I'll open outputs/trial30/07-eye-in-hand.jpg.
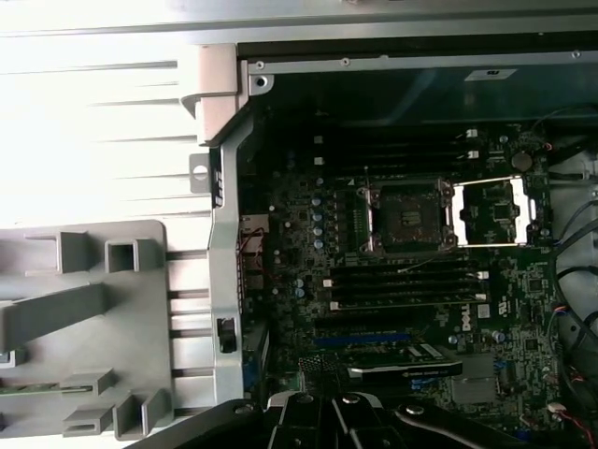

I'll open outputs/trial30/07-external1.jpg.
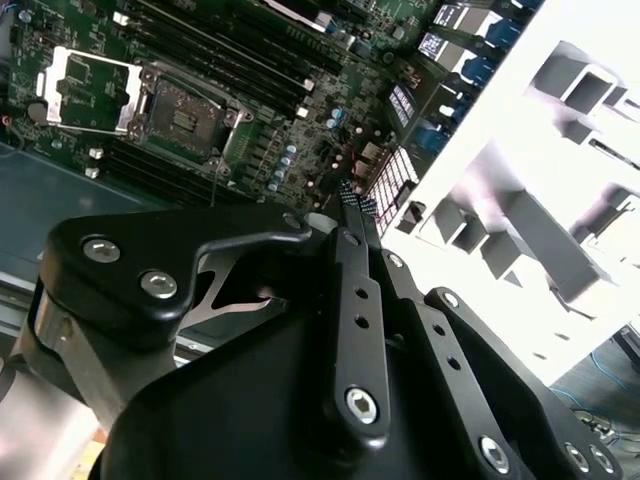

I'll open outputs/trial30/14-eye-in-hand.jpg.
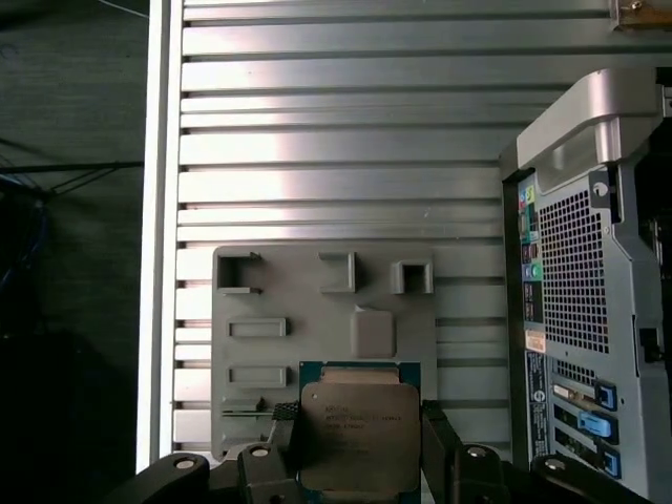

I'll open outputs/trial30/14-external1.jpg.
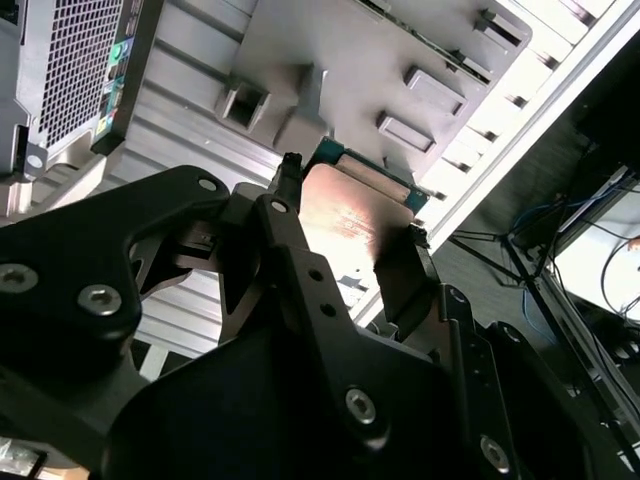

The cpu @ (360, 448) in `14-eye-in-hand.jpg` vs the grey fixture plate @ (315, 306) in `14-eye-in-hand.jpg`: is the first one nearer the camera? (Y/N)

Y

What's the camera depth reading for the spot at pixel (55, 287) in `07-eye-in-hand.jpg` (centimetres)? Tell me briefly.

The depth is 36.9 cm.

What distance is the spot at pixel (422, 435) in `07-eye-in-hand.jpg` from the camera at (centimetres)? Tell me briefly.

It's roughly 9.5 cm from the lens.

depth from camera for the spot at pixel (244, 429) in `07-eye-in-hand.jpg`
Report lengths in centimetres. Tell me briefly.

Looks like 9.6 cm.

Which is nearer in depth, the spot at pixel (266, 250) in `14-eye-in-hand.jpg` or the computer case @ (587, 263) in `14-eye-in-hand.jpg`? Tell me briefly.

The nearer one is the computer case @ (587, 263) in `14-eye-in-hand.jpg`.

